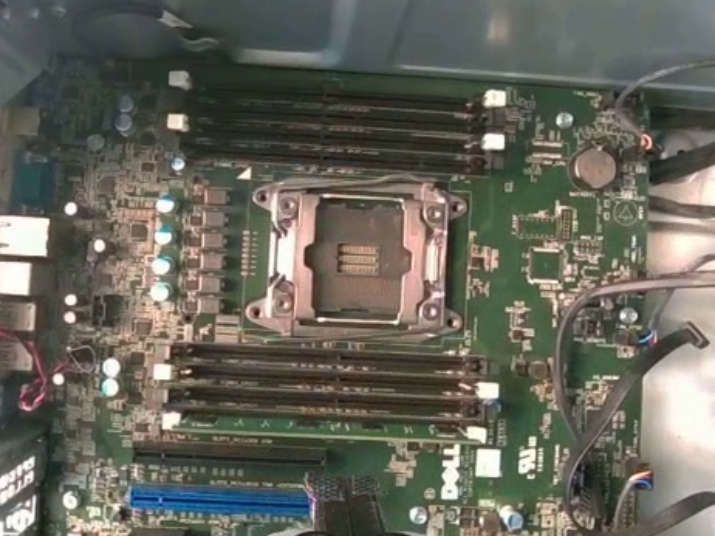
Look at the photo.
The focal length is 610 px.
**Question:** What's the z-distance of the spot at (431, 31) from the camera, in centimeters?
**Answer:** 25.3 centimeters

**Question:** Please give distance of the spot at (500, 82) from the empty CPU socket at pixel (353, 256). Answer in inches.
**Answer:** 4.4 inches

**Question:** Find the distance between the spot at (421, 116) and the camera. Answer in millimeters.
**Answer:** 298 millimeters

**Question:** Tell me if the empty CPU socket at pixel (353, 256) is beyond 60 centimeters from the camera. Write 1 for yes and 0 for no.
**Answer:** 0

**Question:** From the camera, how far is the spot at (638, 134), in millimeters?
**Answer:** 294 millimeters

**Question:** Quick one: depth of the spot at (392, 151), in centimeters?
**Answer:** 29.7 centimeters

